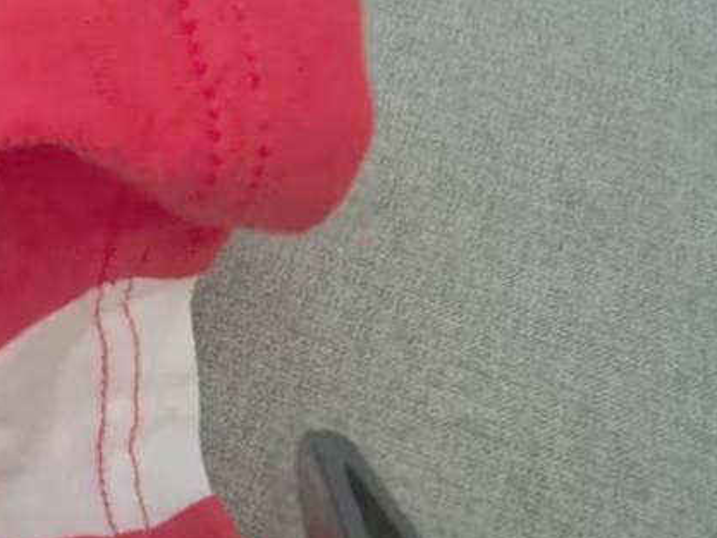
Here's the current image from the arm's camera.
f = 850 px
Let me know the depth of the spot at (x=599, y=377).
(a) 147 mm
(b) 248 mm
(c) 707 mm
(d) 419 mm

a

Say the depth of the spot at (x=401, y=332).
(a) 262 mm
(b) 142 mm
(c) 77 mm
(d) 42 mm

b

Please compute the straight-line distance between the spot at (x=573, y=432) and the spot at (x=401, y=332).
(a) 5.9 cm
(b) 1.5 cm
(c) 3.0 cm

c

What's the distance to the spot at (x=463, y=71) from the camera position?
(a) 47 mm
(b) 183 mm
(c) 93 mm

b

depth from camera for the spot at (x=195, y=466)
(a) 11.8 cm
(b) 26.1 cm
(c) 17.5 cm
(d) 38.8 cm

a

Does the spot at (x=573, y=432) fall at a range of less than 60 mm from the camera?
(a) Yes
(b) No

b

